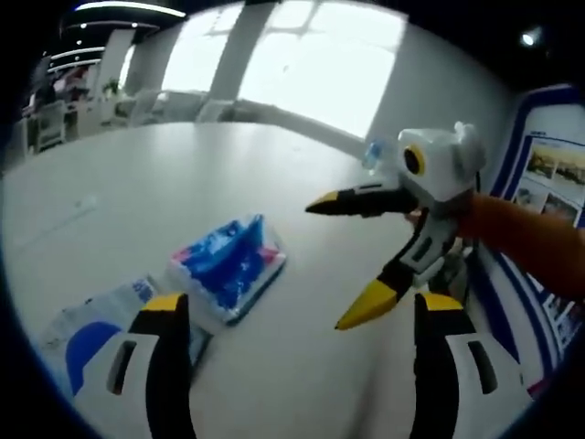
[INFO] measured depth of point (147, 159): 37.4 centimeters
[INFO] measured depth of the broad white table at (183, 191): 32.3 centimeters
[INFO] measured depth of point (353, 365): 15.6 centimeters
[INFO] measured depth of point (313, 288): 24.2 centimeters
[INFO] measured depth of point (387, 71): 148.9 centimeters
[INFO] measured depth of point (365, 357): 16.8 centimeters
